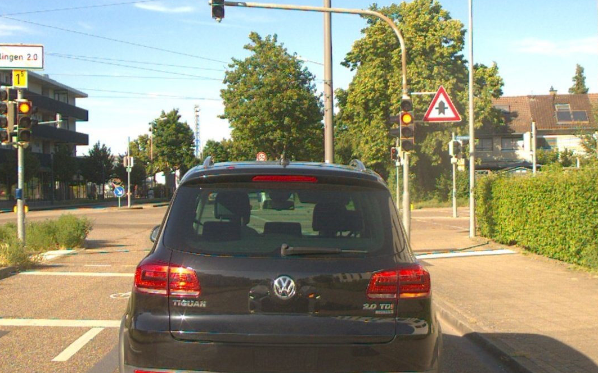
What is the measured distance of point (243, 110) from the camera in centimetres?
6712

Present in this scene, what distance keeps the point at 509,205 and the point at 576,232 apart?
448 cm

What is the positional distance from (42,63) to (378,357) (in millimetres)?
16145

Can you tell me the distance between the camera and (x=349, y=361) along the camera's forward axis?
4.77 m

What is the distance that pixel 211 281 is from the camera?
4638 mm

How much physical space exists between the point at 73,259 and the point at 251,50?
5081 cm

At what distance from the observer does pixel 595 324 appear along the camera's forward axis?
923 centimetres

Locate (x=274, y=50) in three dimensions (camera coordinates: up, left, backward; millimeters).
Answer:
(9609, 1826, -67166)

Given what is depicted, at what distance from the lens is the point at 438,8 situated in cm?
5214

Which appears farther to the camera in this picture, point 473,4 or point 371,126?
point 371,126

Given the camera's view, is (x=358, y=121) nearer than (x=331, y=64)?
No

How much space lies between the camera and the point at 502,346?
8.40 m

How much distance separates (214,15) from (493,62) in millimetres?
34369

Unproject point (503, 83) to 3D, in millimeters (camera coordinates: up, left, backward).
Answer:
(5500, -11506, -51029)

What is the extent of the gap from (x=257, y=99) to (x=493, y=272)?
52.0 m

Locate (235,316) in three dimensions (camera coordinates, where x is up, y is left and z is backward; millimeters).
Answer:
(-635, 323, -4647)

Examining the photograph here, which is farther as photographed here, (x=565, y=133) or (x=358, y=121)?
(x=565, y=133)

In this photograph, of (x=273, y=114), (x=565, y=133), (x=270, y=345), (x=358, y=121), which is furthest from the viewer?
(x=565, y=133)

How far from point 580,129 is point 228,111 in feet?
83.4

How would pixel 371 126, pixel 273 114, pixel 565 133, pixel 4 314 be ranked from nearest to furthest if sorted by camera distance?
pixel 4 314 → pixel 371 126 → pixel 273 114 → pixel 565 133

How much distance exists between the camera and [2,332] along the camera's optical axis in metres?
9.40

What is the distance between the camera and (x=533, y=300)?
11403mm

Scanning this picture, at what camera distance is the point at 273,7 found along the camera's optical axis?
64.2 feet
